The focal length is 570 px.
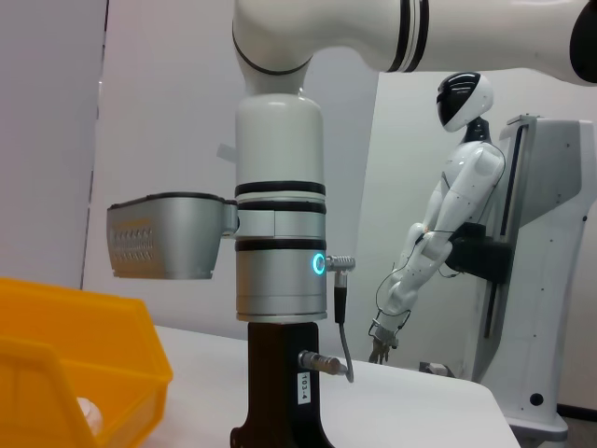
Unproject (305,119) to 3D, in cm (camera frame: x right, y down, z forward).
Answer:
(0.9, -7.4, 39.2)

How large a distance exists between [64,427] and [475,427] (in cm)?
43.9

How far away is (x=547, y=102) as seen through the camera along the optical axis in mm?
2586

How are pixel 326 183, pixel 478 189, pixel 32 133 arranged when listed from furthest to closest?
pixel 478 189 → pixel 326 183 → pixel 32 133

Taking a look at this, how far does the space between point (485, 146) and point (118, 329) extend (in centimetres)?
167.6

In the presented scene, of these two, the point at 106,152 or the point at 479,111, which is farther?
the point at 479,111

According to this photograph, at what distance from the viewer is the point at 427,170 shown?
2635 mm

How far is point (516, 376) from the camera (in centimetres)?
199.7

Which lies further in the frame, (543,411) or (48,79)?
(543,411)

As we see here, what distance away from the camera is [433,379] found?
759 mm

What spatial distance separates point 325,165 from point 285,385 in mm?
484

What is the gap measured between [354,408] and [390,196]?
2.112 m

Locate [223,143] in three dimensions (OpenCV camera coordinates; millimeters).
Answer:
(-102, -123, 839)

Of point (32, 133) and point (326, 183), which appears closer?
point (32, 133)

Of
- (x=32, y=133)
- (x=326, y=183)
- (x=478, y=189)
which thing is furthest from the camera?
(x=478, y=189)

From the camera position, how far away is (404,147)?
8.665ft

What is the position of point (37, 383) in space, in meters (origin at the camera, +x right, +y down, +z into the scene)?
(-0.160, 0.099, 0.361)

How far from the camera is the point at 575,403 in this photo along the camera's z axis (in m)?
2.915

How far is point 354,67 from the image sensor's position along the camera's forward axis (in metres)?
0.805

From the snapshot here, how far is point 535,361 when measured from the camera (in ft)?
6.497

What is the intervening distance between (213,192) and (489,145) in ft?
4.454

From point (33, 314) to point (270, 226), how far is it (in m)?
0.253

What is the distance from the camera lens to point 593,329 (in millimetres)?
2852
